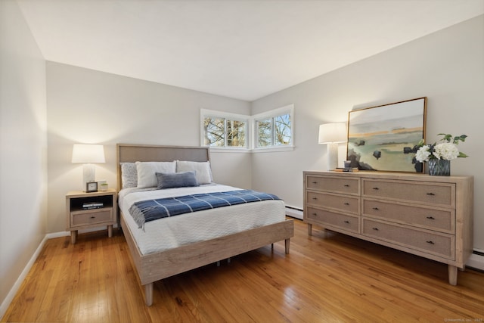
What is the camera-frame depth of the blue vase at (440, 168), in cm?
204.5
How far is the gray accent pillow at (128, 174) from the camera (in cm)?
326.0
